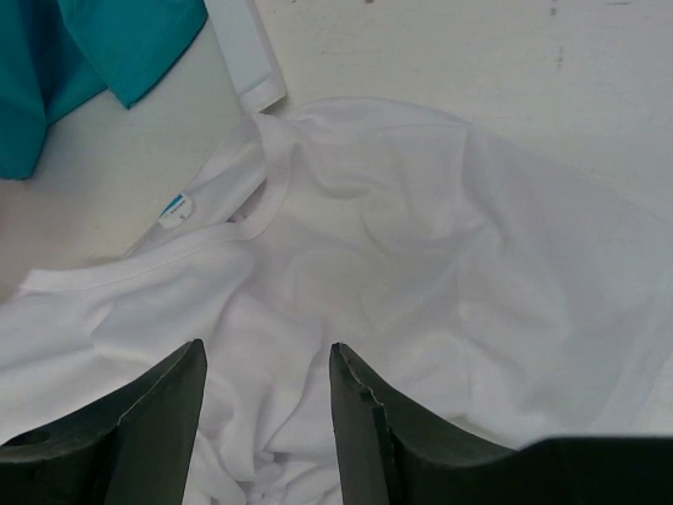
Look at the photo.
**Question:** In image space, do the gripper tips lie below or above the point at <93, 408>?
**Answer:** above

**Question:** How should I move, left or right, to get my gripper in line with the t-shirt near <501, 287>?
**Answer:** right

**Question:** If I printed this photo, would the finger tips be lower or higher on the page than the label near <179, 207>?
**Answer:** lower

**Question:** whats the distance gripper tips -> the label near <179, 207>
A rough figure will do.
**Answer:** 7 in

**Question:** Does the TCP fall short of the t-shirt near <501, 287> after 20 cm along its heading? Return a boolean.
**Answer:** false

